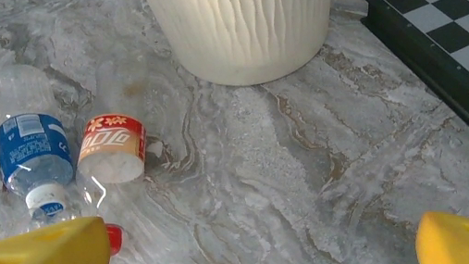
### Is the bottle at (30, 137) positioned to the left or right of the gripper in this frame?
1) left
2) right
1

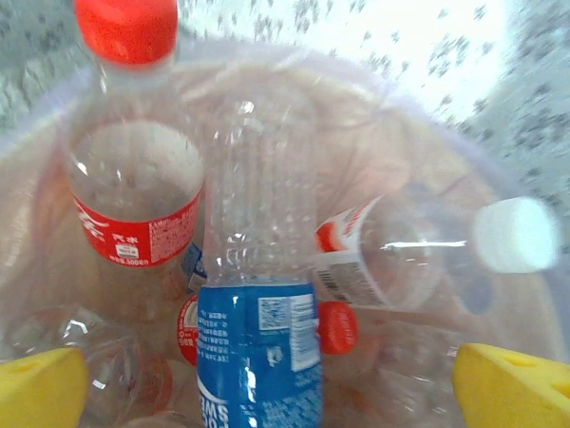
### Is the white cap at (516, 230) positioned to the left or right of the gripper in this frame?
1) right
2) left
1

